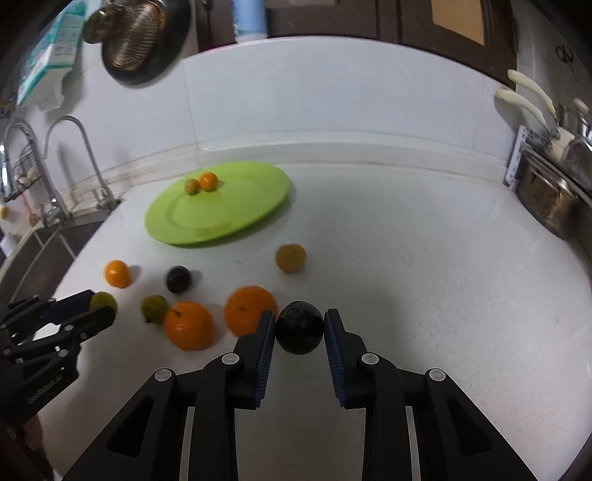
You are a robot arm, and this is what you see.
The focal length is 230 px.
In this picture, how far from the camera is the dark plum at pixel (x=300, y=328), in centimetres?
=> 11.3 cm
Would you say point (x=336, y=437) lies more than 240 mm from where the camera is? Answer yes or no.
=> no
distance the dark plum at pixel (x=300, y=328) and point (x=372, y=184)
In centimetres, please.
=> 29.3 cm
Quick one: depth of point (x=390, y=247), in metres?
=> 0.235 m
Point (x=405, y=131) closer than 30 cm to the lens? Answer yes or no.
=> no
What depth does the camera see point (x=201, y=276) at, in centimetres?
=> 21.7 cm
